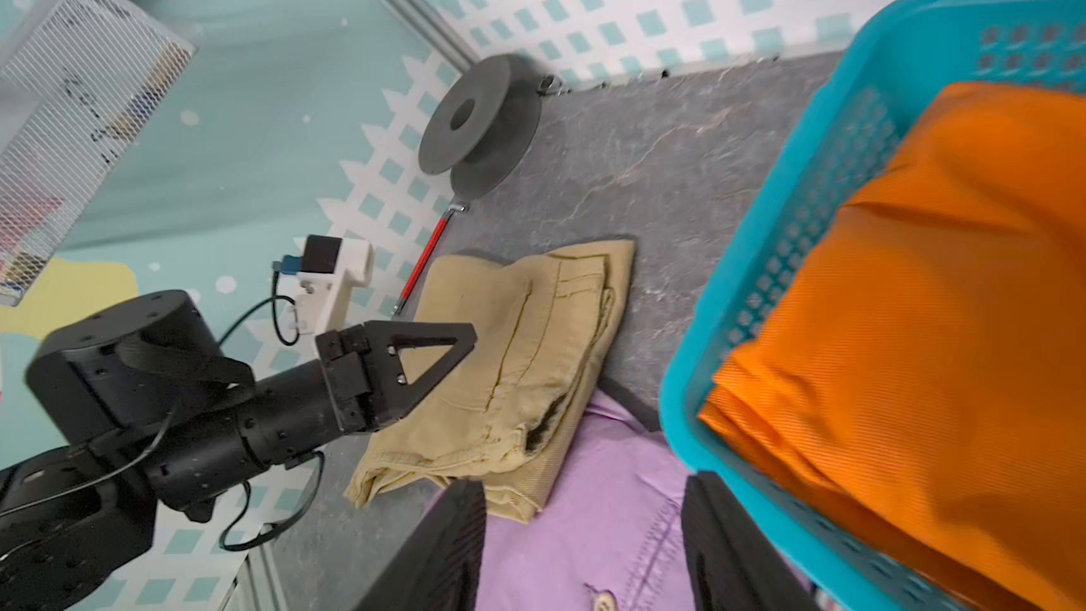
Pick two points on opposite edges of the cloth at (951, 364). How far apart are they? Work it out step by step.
Actual size ≈ 23.1 cm
Edges: (951, 86), (951, 590)
Size in pixels = 590 - 86 = 504 px
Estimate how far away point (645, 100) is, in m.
0.519
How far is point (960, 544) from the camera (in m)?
0.148
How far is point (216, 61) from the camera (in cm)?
52.2
